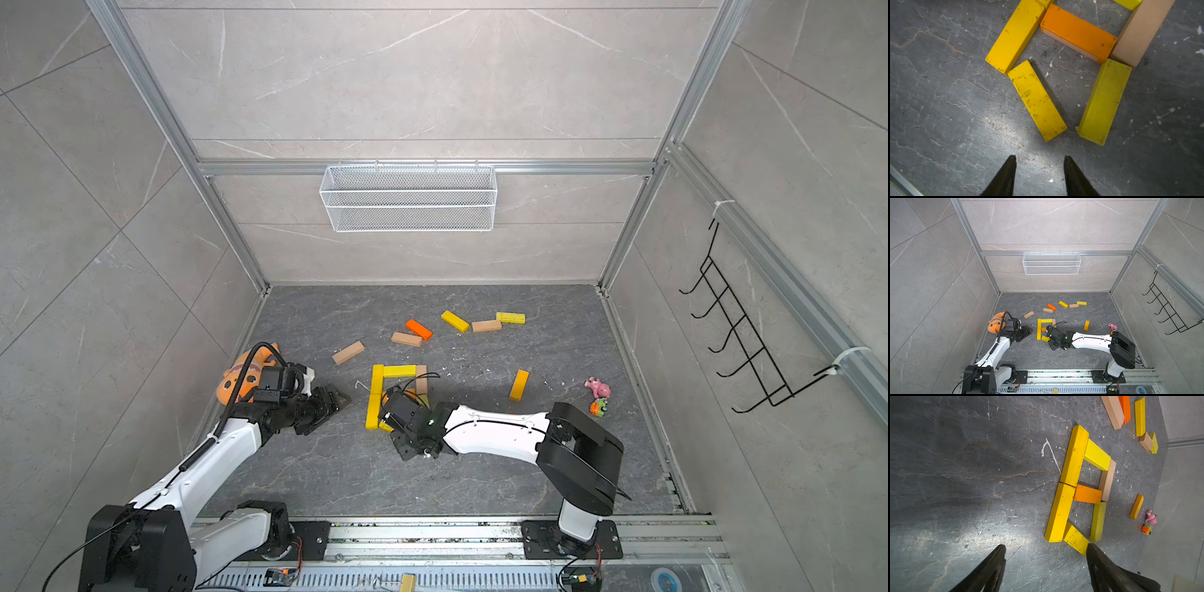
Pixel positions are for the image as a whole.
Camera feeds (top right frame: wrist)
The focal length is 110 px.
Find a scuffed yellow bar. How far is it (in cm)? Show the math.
Location: (1036, 100)
Edge pixels: (1017, 66), (1057, 135)
Span in pixels = √((1057 − 1017)² + (135 − 66)²) = 80 px
Physical span ≈ 9.0 cm
Depth = focal length × physical span ÷ span in pixels = 110 × 9.0 ÷ 80 = 12.4 cm
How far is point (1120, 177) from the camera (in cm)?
13.5
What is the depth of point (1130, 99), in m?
0.136
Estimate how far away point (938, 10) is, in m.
0.156
